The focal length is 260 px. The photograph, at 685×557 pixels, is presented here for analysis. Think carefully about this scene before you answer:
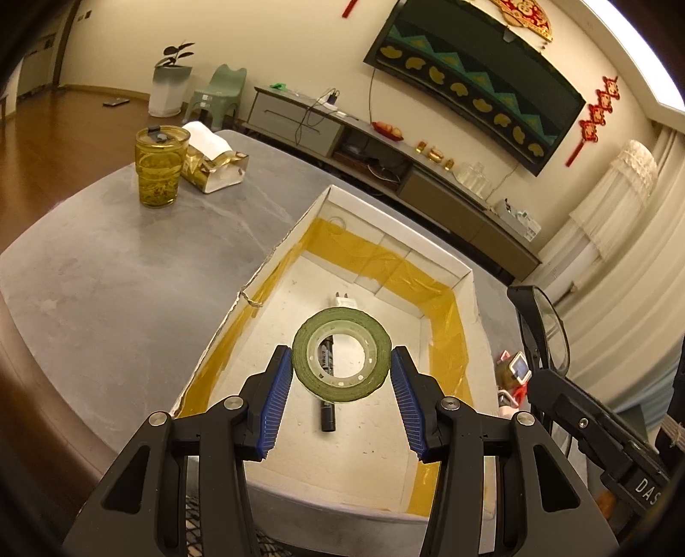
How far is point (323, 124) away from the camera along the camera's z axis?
4.476 feet

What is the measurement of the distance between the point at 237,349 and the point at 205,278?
0.104 meters

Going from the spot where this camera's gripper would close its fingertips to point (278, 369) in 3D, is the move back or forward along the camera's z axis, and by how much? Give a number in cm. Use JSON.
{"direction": "back", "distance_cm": 3.1}

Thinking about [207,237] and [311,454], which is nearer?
[311,454]

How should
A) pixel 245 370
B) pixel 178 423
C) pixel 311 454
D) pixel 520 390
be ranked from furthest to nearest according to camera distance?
pixel 520 390, pixel 245 370, pixel 311 454, pixel 178 423

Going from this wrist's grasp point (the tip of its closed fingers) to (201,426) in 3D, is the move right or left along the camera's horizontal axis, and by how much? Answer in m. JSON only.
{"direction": "left", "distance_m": 0.044}

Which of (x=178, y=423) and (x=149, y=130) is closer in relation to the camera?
(x=178, y=423)

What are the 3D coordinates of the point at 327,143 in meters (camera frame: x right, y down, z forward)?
(-0.067, -0.854, 1.440)

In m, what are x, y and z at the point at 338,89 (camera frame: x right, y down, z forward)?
(-0.006, -1.343, 1.461)

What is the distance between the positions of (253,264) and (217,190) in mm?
185

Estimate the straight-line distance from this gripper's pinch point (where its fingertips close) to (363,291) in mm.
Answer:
265

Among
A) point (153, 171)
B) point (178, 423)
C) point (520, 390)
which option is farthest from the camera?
point (520, 390)

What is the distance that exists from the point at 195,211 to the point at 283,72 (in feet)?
5.838

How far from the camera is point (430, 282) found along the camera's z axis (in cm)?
35.6

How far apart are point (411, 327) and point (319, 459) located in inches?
9.39

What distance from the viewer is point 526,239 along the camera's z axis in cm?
166.6

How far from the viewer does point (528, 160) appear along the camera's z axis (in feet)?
4.373

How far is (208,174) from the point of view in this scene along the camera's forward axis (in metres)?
0.368

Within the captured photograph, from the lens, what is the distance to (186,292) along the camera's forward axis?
0.269 meters

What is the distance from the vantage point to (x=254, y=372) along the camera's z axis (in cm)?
24.4

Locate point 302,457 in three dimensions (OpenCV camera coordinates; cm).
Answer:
(-3.4, 16.0, 20.5)

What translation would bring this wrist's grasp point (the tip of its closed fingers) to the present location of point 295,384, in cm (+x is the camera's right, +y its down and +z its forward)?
(-4.4, 6.8, 12.4)

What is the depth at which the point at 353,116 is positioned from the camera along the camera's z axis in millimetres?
1564

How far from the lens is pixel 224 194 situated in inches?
16.25

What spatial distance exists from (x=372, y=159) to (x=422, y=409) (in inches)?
69.77

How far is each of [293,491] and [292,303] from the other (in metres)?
0.216

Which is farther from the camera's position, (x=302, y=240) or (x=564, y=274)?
(x=564, y=274)
